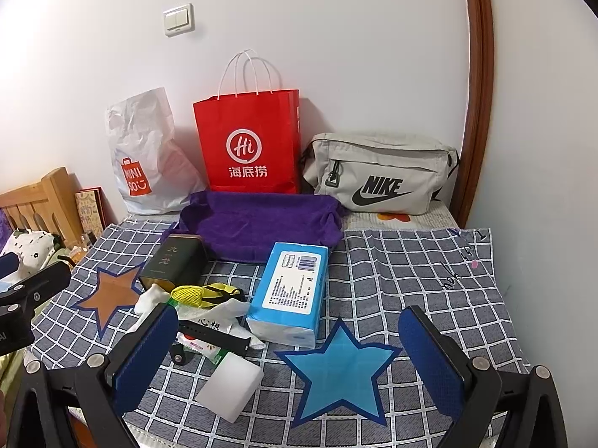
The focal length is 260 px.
What width must the gripper clear to close on the tissue pack near <284, 312>? In centimeters, please.
Answer: 9.2 cm.
At what distance from the camera does the red paper bag near <249, 133> appear? In centimeters, please.
Answer: 55.5 cm.
Given the light switch near <181, 25> and the tissue pack near <284, 312>, return the one farther from the camera.
Answer: The light switch.
Estimate the camera's range to the white Miniso plastic bag near <157, 179>. In centimeters, please.
Answer: 55.7 cm.
